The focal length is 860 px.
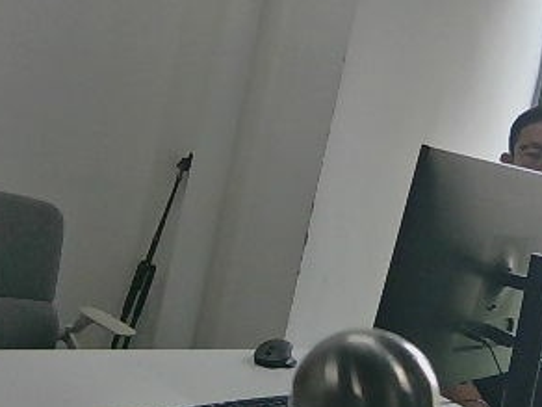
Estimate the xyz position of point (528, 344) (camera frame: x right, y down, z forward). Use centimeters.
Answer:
(36.2, 19.9, 121.3)

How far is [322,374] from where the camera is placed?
13.1 cm

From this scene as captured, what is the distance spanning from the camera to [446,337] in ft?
3.869

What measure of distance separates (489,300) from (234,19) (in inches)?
62.77

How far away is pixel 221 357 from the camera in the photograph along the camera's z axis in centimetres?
159.7

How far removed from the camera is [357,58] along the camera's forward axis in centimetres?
244.5

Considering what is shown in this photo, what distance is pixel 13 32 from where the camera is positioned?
8.416ft

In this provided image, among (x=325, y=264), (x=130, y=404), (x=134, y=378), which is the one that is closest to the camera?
(x=130, y=404)

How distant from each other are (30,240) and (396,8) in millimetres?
1214

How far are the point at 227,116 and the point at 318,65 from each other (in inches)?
13.62

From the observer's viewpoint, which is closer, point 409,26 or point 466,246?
point 466,246

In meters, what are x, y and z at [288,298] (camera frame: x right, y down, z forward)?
(0.051, 0.272, 2.494)

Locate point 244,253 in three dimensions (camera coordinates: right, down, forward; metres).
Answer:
(-0.081, 0.151, 2.624)

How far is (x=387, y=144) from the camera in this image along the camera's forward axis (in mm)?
2604

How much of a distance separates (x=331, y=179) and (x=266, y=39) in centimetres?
48.9

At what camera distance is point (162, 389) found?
1.354 metres

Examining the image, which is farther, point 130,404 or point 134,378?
point 134,378

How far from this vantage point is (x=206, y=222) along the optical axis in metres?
2.689

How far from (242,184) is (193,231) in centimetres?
21.2

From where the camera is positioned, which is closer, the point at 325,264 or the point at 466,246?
the point at 466,246

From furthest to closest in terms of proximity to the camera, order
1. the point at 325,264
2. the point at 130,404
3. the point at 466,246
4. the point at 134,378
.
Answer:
the point at 325,264, the point at 134,378, the point at 130,404, the point at 466,246

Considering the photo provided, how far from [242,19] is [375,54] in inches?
16.90

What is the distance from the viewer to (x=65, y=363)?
1.386 metres
